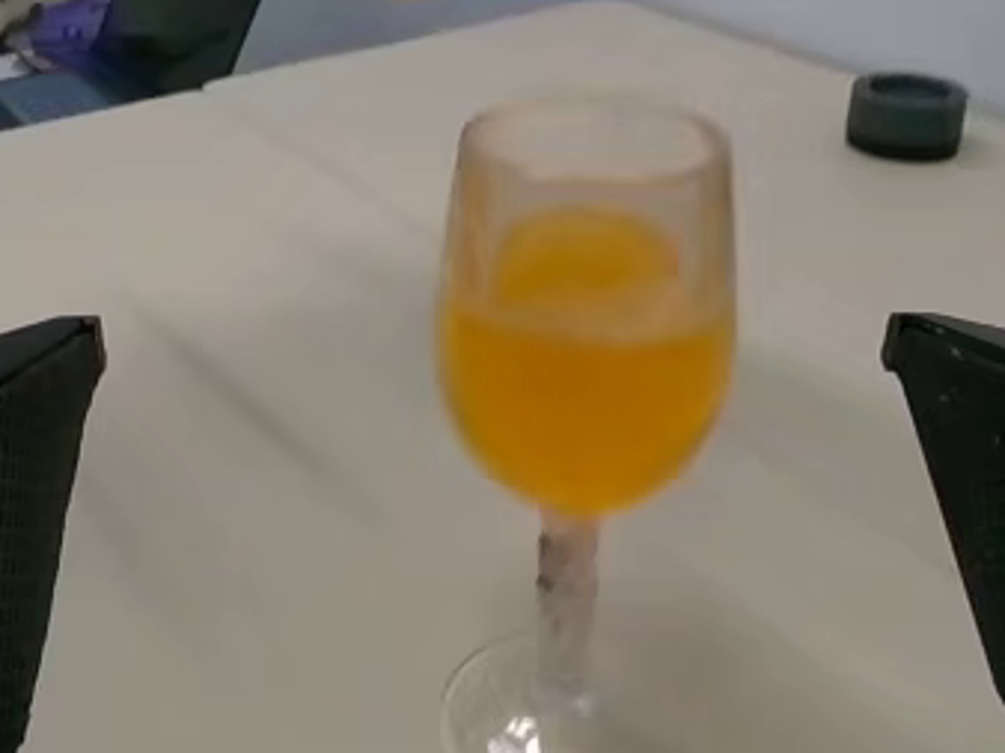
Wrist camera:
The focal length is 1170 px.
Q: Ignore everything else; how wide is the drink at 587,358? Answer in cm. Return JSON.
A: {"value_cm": 5.8}
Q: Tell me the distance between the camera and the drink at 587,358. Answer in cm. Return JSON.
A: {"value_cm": 22.8}
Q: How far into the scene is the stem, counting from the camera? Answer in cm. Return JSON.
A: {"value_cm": 26.6}
